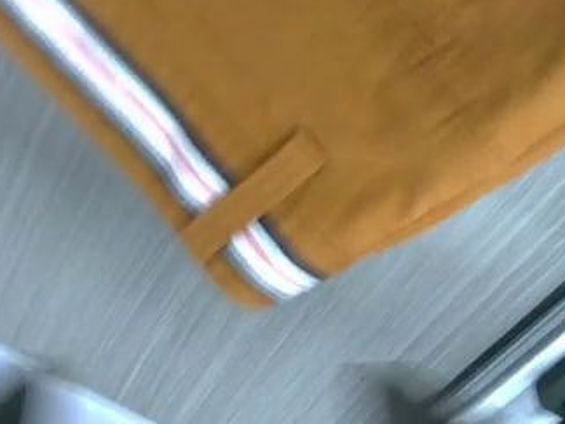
What depth would a depth sensor at the camera report for pixel 232,391?
[a] 0.20 meters [b] 0.11 meters [c] 0.06 meters [d] 0.37 meters
Answer:
d
What distance is pixel 394,346 from the camera at?
[a] 0.52 meters [b] 0.14 meters [c] 0.22 meters [d] 0.34 meters
Answer:
d
the depth at pixel 515,295?
[a] 0.32 meters [b] 0.63 meters [c] 2.47 meters [d] 1.25 meters
Answer:
a
the depth at pixel 182,384?
[a] 0.37 meters [b] 0.66 meters
Answer:
a
